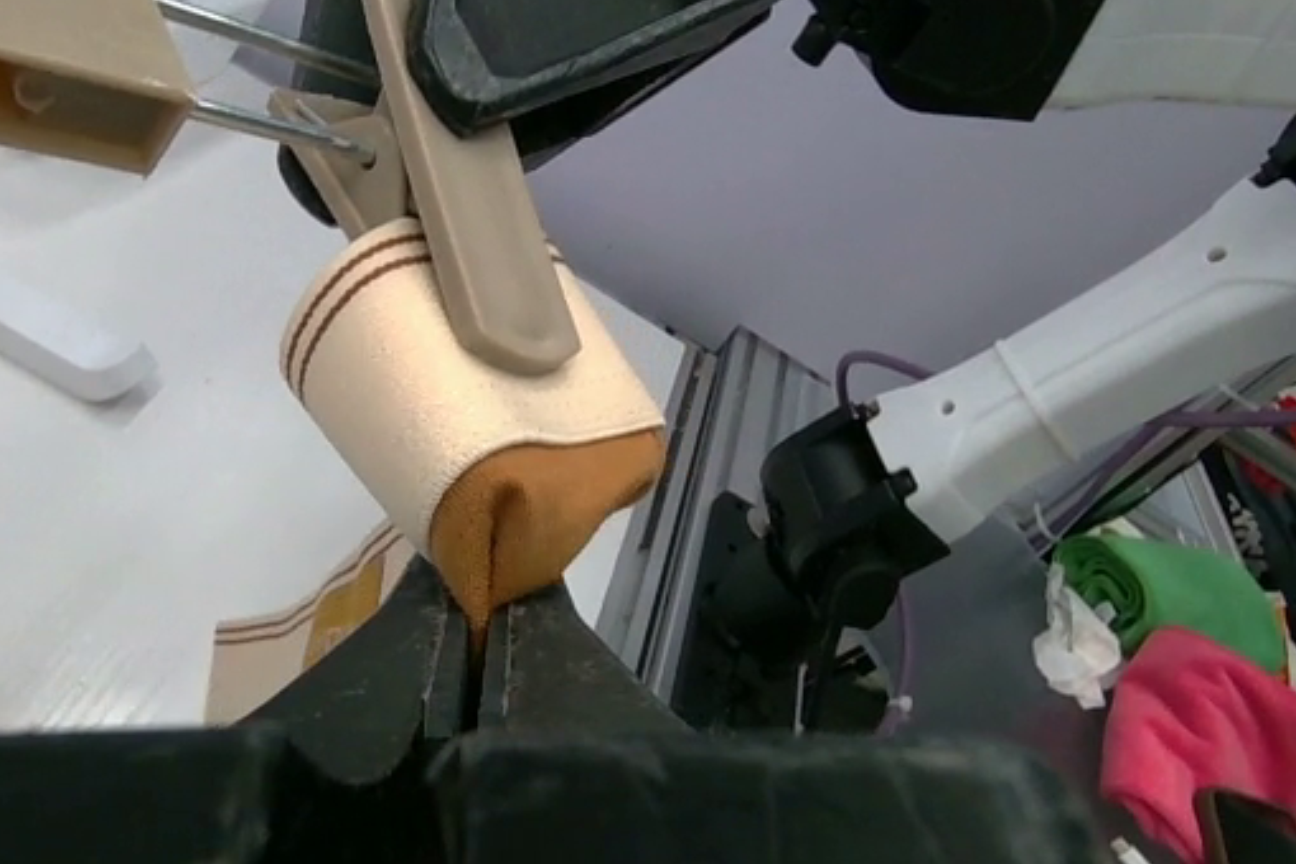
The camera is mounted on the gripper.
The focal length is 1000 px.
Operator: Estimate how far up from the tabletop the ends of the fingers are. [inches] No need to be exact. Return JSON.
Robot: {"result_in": 11}
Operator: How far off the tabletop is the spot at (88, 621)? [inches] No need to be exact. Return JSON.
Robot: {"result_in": 0}
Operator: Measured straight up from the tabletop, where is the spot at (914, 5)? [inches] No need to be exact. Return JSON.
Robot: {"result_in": 13}
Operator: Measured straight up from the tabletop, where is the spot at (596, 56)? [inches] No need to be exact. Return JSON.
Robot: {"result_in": 13}
